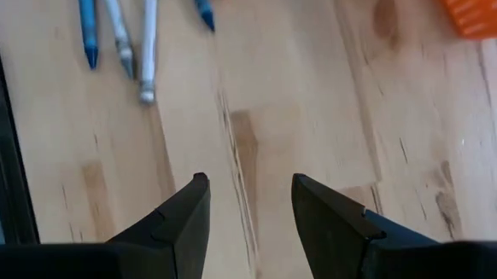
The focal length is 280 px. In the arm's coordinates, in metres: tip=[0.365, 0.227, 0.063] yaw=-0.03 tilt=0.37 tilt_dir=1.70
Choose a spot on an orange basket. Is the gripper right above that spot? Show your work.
Orange basket: at (478, 21)
Spot straight below the gripper: (252, 168)
Gap right in the picture ≈ 0.129 m
Gap up in the picture ≈ 0.087 m
Picture right, in the arm's axes = (cos(yaw), sin(yaw)) = (cos(-0.03), sin(-0.03)) = (1.000, -0.030)
Picture up, in the arm's axes = (-sin(yaw), cos(yaw)) = (0.030, 1.000)
Move = gap right · picture right + gap up · picture up = 0.129 · (1.000, -0.030) + 0.087 · (0.030, 1.000) = (0.132, 0.083) m
Goal = tip + move = (0.365, 0.227) + (0.132, 0.083) = (0.497, 0.310) m
Distance to move = √(0.132² + 0.083²) = 0.156 m
Lined up (within 0.02 m)? 0.156 ≥ 0.02, so no
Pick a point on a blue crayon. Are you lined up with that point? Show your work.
Blue crayon: at (200, 4)
Spot straight below the gripper: (252, 168)
Gap right in the picture ≈ -0.033 m
Gap up in the picture ≈ 0.102 m
Picture right, in the arm's axes = (cos(yaw), sin(yaw)) = (cos(-0.03), sin(-0.03)) = (1.000, -0.030)
Picture up, in the arm's axes = (-sin(yaw), cos(yaw)) = (0.030, 1.000)
Move = gap right · picture right + gap up · picture up = -0.033 · (1.000, -0.030) + 0.102 · (0.030, 1.000) = (-0.030, 0.103) m
Goal = tip + move = (0.365, 0.227) + (-0.030, 0.103) = (0.335, 0.330) m
Distance to move = √((-0.030)² + 0.103²) = 0.107 m
Lined up (within 0.02 m)? 0.107 ≥ 0.02, so no
